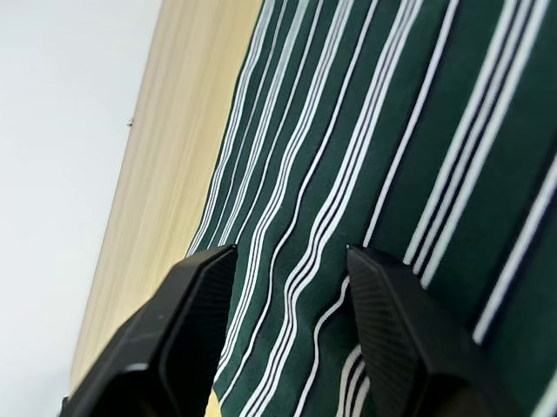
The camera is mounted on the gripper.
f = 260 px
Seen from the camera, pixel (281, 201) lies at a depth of 5.6in.
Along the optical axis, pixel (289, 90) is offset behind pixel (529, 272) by 3.6in.
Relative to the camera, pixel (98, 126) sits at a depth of 21.1in.
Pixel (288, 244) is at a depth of 5.2in.
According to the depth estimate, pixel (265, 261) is 5.7in from the camera.
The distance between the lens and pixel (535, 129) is 2.6in.
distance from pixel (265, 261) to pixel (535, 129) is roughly 4.6in
